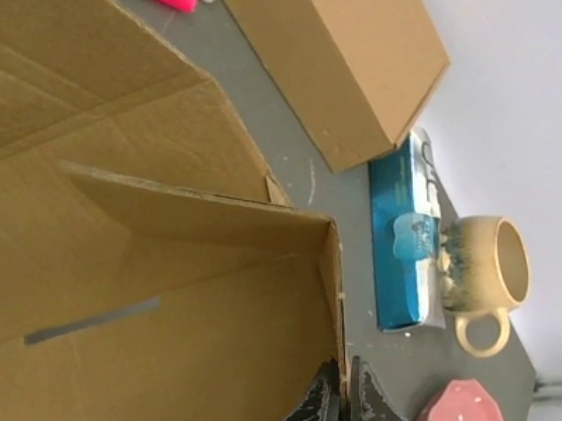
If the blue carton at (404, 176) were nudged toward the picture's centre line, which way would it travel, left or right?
left
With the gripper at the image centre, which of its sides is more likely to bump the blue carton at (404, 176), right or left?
right
